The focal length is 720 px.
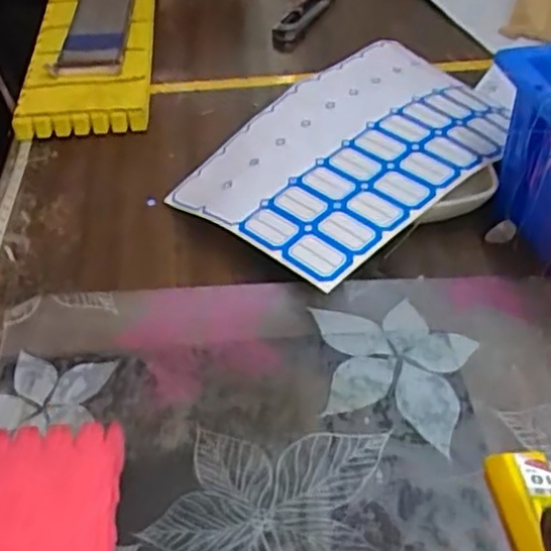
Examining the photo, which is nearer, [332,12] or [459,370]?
[459,370]

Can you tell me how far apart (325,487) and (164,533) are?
5.8 cm

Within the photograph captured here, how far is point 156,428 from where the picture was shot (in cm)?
28.0

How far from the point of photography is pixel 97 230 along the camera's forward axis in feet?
1.222

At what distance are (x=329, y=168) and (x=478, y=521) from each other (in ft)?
0.587

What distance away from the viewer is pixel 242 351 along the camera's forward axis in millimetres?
308

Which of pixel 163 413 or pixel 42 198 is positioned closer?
pixel 163 413

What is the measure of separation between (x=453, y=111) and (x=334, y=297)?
0.140 m

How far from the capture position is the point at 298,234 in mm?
328

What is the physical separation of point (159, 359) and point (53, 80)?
23.6 cm

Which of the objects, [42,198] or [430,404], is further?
[42,198]

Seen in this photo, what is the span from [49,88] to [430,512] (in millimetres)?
337

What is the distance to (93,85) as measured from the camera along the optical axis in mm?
448

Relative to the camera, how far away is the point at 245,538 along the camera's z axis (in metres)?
0.248

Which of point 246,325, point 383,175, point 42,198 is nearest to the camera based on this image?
point 246,325

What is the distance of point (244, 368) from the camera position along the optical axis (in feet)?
0.987

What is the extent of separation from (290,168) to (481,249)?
0.101m

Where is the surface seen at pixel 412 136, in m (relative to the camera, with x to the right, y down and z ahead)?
(0.070, -0.071, 0.373)

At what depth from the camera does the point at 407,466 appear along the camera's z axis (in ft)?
0.875

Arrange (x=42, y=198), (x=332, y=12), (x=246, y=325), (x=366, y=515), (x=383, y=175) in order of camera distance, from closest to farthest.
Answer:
(x=366, y=515), (x=246, y=325), (x=383, y=175), (x=42, y=198), (x=332, y=12)

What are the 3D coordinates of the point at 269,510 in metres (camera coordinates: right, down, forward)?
(-0.002, 0.082, 0.256)

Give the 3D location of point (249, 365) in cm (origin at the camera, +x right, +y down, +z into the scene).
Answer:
(-1.1, 3.7, 30.2)

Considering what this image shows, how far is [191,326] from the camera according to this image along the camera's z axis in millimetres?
313
